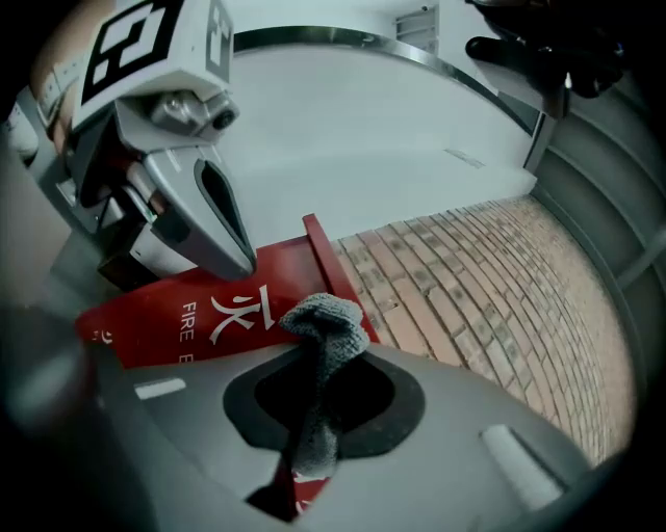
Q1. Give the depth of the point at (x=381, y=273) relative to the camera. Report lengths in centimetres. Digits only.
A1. 37.6

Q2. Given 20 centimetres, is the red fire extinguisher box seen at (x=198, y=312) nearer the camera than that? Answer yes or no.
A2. yes

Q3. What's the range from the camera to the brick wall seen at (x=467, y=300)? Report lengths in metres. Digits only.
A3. 0.312

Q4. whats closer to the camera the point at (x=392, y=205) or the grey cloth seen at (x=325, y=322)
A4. grey cloth seen at (x=325, y=322)

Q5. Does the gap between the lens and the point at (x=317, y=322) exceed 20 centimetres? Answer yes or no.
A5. no

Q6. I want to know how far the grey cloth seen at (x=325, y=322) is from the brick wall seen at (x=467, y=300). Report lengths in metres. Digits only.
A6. 0.409

